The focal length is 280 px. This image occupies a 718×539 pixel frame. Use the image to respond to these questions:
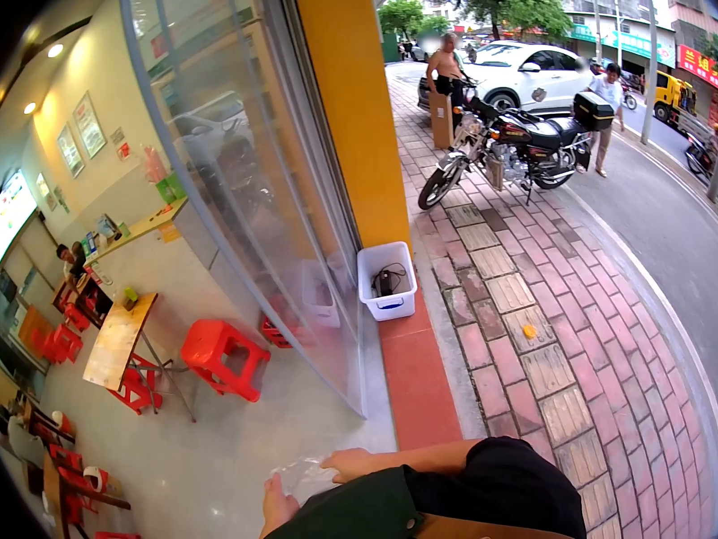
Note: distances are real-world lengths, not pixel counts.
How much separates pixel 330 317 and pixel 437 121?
3.05m

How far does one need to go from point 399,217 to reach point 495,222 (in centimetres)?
98.9

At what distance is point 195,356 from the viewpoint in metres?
1.27

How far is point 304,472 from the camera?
0.52 metres

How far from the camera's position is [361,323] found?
1.68 metres

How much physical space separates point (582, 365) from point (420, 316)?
3.594 feet

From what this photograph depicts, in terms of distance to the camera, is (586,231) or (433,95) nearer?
(586,231)

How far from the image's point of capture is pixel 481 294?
1702mm

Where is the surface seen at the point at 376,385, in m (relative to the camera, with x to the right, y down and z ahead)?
(0.088, 0.636, 1.422)

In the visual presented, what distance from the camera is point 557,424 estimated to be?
99.7 cm

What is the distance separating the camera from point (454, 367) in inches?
55.56

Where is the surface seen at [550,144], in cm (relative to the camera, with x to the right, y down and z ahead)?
(158.0, -107.5, 173.1)

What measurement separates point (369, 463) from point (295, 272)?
35.84 inches

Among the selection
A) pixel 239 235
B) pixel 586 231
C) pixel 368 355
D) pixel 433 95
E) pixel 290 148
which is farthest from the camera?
pixel 433 95

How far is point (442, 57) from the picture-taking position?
2487 mm

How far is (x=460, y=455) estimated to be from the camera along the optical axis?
0.34 meters

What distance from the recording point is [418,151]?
3459 mm

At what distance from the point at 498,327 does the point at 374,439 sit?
3.164 feet

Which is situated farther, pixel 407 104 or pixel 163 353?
pixel 407 104

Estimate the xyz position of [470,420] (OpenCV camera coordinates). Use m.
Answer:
(0.548, 0.763, 1.160)

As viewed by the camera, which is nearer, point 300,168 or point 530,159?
point 300,168

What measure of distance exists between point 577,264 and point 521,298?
641mm

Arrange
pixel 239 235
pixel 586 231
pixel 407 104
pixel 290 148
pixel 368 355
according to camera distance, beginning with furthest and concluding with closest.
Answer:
pixel 407 104 → pixel 586 231 → pixel 368 355 → pixel 239 235 → pixel 290 148
